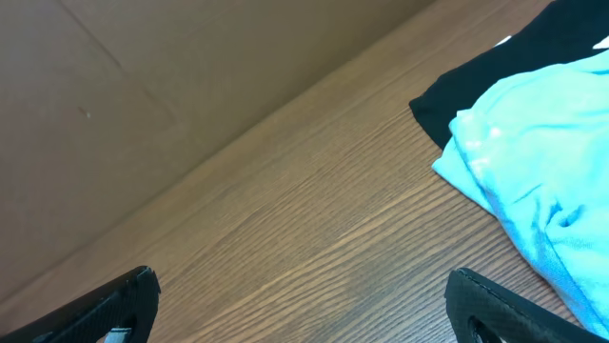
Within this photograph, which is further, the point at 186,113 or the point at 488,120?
the point at 186,113

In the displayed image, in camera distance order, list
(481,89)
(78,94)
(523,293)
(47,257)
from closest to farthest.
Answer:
1. (523,293)
2. (481,89)
3. (78,94)
4. (47,257)

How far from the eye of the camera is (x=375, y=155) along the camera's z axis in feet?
1.207

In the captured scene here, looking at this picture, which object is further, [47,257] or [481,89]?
[47,257]

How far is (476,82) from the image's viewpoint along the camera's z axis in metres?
0.356

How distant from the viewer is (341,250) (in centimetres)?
29.8

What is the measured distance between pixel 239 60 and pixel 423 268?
0.468 meters

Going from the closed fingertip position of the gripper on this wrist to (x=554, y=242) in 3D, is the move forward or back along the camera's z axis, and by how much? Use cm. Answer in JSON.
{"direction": "forward", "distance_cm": 8.1}

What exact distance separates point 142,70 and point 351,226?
1.430ft

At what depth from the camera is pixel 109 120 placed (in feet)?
1.757

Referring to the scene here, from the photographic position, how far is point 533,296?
0.194 m

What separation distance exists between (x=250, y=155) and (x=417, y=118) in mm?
287

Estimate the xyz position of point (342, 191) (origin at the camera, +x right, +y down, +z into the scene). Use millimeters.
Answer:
(46, 24, 356)

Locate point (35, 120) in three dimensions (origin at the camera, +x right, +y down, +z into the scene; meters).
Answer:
(-0.434, -0.081, 0.498)

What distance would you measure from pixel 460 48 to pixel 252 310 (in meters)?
0.436

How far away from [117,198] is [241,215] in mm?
349

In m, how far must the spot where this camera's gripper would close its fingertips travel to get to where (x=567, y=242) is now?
0.168

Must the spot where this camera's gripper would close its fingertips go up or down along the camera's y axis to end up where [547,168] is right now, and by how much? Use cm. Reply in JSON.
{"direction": "up", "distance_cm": 3.6}

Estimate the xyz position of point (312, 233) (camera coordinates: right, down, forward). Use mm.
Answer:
(12, 69, 333)

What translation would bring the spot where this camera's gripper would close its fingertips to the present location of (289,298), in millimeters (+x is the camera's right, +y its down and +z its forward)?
(-11, 86, 194)

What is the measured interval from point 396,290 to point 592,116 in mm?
207

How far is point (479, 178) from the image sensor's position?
238mm

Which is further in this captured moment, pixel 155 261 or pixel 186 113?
pixel 186 113

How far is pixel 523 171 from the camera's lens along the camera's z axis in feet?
0.745

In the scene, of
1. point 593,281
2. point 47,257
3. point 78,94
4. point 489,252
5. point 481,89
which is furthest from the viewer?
point 47,257

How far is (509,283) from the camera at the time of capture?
0.205 meters

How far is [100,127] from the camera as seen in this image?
53.7 cm
